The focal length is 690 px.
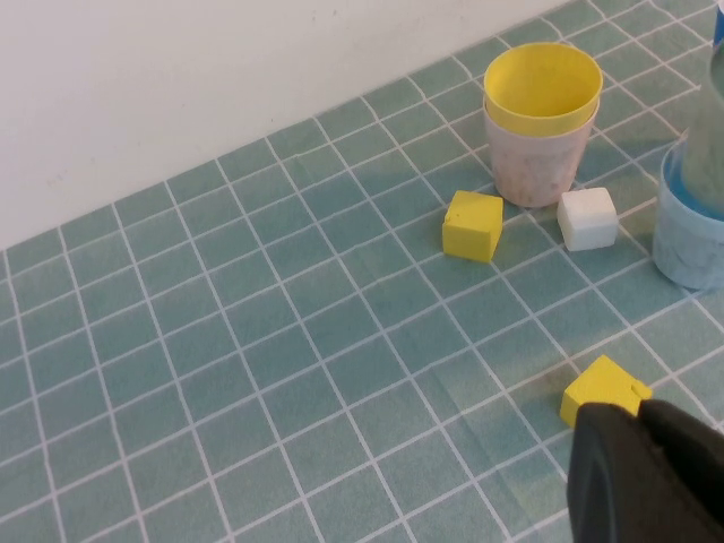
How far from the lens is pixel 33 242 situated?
0.600 metres

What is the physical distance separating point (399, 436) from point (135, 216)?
31.5 centimetres

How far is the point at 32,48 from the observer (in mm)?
497

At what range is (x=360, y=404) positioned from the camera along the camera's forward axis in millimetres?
460

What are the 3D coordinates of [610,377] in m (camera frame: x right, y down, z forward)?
(0.144, 0.058, 0.405)

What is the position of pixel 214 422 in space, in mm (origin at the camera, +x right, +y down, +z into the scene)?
(-101, 98, 469)

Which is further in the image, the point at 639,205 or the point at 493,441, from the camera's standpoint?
the point at 639,205

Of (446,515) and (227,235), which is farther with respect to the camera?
(227,235)

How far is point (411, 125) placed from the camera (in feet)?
2.039

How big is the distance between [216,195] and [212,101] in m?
0.080

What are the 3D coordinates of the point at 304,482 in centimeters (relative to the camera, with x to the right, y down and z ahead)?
(-3.7, 12.8, 43.4)

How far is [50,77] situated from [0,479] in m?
0.290

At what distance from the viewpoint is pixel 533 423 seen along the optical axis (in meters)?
0.434

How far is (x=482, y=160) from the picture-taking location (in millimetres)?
581

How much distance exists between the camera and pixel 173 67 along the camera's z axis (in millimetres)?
556

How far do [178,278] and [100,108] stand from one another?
0.490 feet

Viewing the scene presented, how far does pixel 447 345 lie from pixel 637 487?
392 mm

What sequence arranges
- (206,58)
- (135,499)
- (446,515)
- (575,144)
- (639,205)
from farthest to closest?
1. (206,58)
2. (639,205)
3. (575,144)
4. (135,499)
5. (446,515)

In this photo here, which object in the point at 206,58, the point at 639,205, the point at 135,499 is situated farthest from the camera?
the point at 206,58

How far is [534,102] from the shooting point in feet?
1.670

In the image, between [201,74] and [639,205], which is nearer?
[639,205]

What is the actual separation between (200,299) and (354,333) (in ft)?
0.425

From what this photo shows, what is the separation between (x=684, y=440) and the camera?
0.098m
